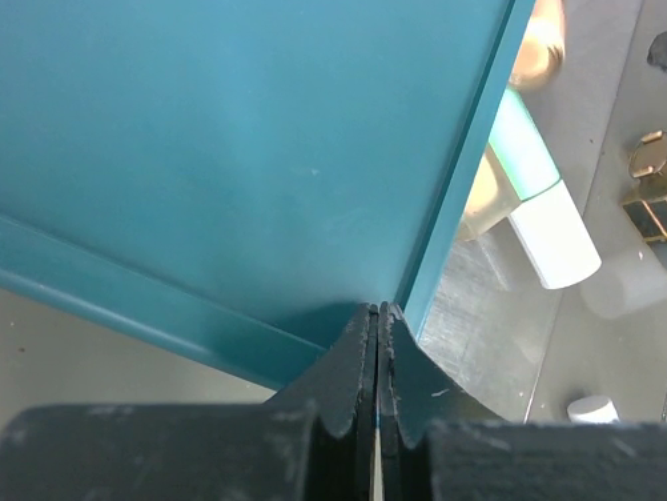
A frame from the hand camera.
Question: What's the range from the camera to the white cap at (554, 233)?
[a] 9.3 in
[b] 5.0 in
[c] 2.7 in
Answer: [a]

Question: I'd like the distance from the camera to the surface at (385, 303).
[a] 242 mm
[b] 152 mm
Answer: [b]

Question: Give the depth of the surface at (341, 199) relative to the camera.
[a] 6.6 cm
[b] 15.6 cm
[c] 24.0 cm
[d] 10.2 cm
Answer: [b]

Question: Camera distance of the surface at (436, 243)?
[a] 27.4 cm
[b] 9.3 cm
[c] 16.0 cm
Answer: [c]

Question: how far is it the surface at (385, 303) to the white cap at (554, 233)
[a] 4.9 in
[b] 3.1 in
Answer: [a]

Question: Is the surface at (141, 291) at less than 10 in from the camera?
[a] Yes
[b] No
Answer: [a]

